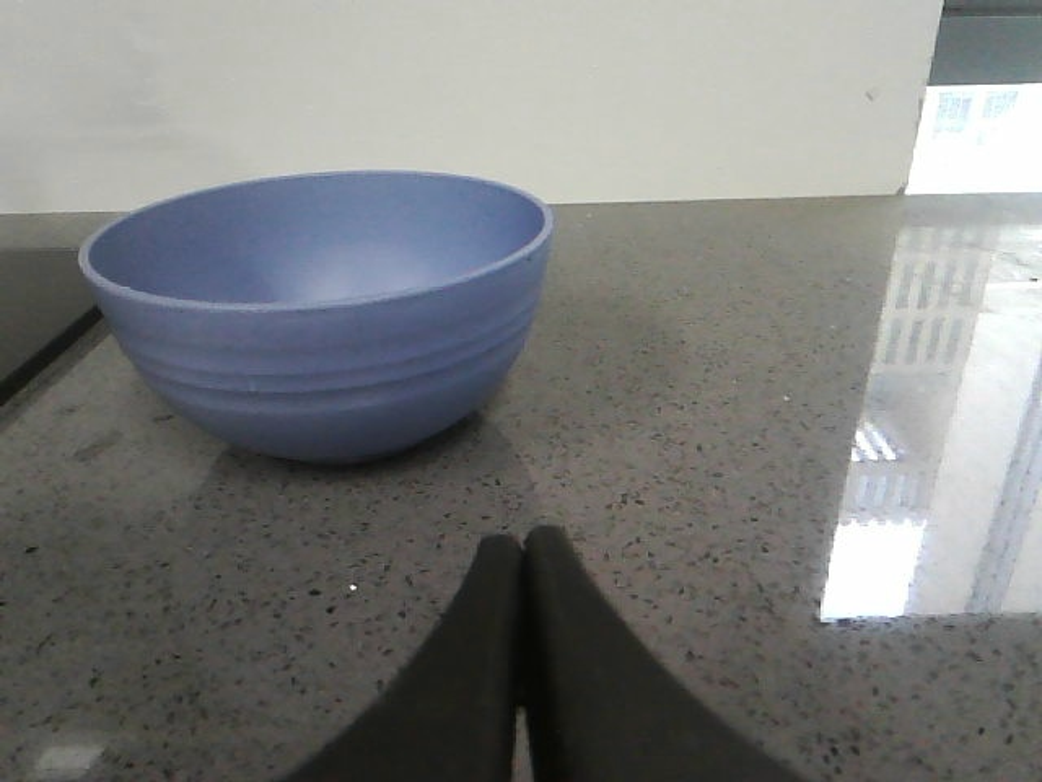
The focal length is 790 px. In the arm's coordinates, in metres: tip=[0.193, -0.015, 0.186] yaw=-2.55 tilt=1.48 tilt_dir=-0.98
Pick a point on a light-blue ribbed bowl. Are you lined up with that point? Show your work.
Light-blue ribbed bowl: at (318, 311)
Going straight down, the gripper lands: below the image
Offset right in the image: about -0.051 m
Offset up in the image: about 0.097 m
Image right, in the arm's axes = (cos(yaw), sin(yaw)) = (cos(-2.55), sin(-2.55)) = (-0.830, -0.558)
Image up, in the arm's axes = (-sin(yaw), cos(yaw)) = (0.558, -0.830)
Move = offset right * image right + offset up * image up = -0.051 * (-0.830, -0.558) + 0.097 * (0.558, -0.830) = (0.096, -0.052) m
Goal = tip + move = (0.193, -0.015) + (0.096, -0.052) = (0.289, -0.067) m
Distance to move = sqrt(0.096^2 + (-0.052)^2) = 0.109 m
Lined up (within 0.02 m)? 0.109 >= 0.02, so no
